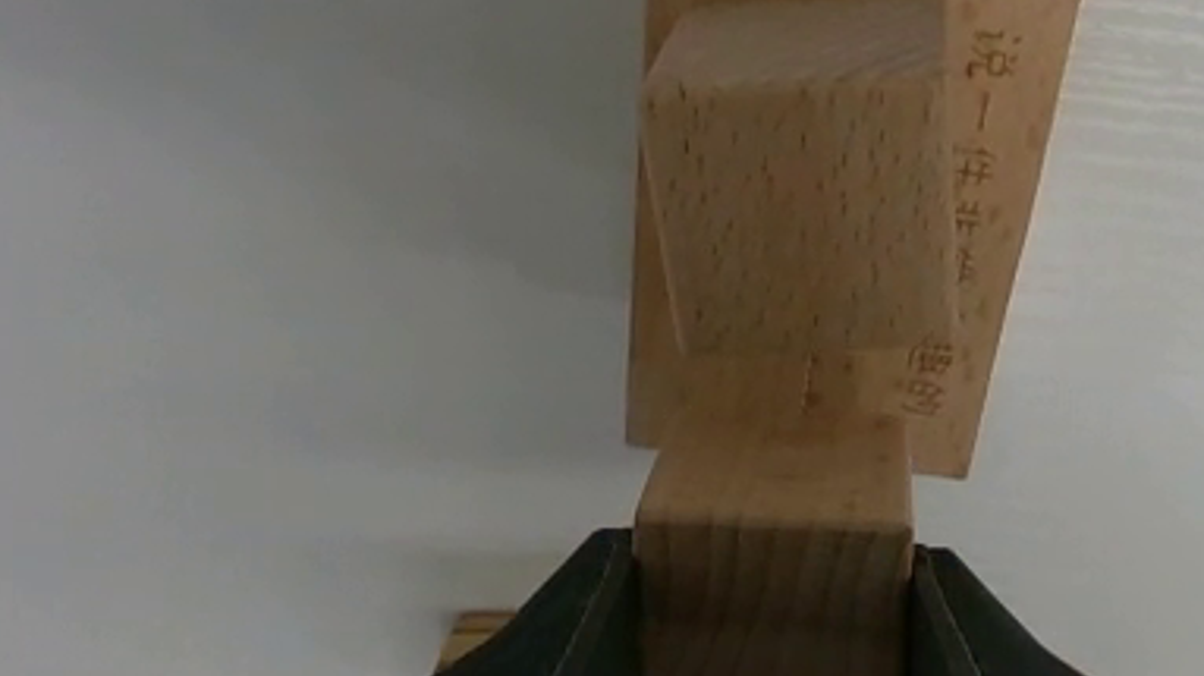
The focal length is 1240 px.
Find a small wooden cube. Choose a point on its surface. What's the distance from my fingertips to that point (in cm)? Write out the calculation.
Where the fingertips would meet: at (766, 563), depth ~ 14.9 cm
Small wooden cube: at (790, 114), depth ~ 12.0 cm
Ahead = object depth - fingertip depth = 12.0 - 14.9 = -2.9 cm
Right of the fingertips ~ 0.3 cm
Down from the fingertips ~ -4.8 cm
Straight-line distance = sqrt(ahead**2 + right**2 + down**2) = sqrt((-2.9)**2 + 0.3**2 + (-4.8)**2) = 5.6 cm
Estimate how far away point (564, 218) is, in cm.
18.9
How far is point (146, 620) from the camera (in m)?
0.245
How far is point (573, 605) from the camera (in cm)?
11.3
